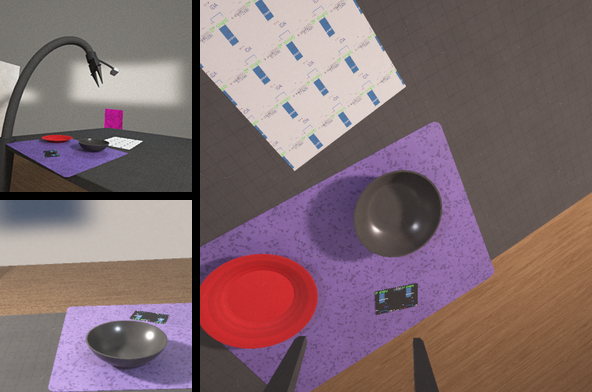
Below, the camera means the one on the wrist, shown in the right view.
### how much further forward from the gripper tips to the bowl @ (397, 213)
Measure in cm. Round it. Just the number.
32

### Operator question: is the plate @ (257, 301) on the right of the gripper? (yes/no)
No.

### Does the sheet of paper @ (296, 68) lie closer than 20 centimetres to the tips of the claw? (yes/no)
No.

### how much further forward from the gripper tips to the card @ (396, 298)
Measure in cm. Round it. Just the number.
29

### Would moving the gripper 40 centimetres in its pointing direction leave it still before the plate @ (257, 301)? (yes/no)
No.

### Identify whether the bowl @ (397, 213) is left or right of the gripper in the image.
right

